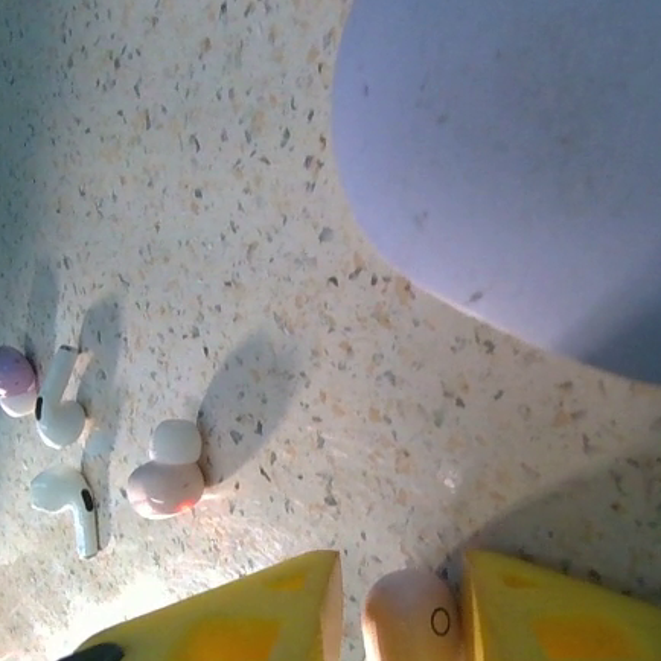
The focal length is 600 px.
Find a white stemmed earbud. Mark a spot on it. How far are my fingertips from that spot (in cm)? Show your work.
Where the fingertips would meet: pixel (400, 580), depth ≈ 9.3 cm
White stemmed earbud: pixel (60, 489), depth ≈ 19.4 cm
Ahead = object depth − fingertip depth = 19.4 − 9.3 = 10.1 cm
Right of the fingertips ≈ -11.0 cm
Down from the fingertips ≈ 0.8 cm
Total distance = √(ahead² + right² + down²) = √(10.1² + (-11.0)² + 0.8²) = 15.0 cm
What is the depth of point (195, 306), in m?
0.139
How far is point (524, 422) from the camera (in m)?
0.085
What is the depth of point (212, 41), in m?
0.120
